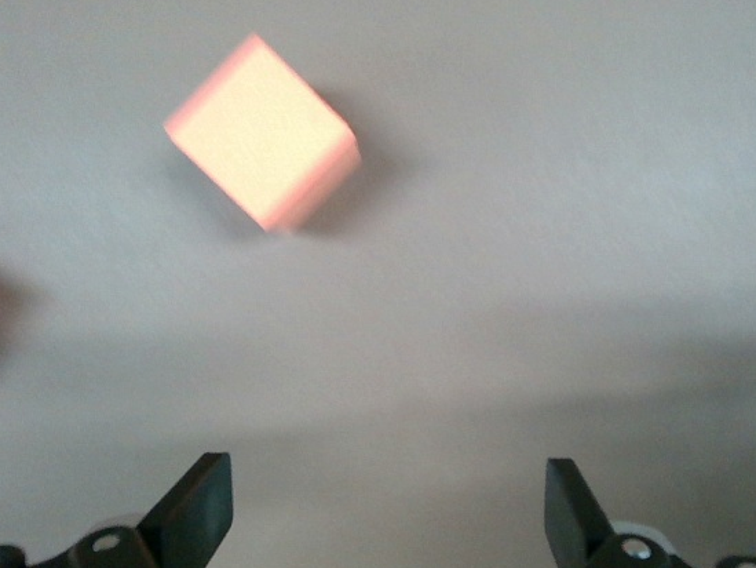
The orange cube @ (263, 131) lies to the gripper's left.
Projected onto the approach axis, the distance from the fingertips to the orange cube @ (263, 131) comes to 86 millimeters.
